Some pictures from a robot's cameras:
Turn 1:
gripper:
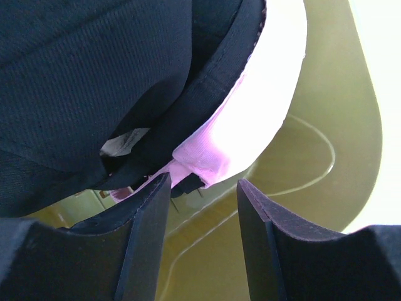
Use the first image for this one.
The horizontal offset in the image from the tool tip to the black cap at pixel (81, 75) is 3.3 centimetres to the left.
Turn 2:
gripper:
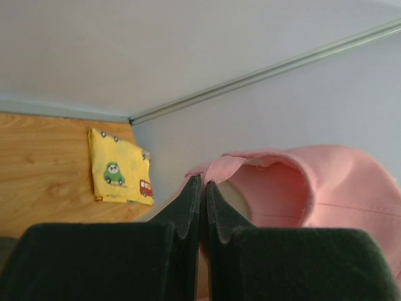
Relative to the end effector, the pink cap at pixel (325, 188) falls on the right.
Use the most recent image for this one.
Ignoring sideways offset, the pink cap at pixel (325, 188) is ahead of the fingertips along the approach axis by 0.9 centimetres.
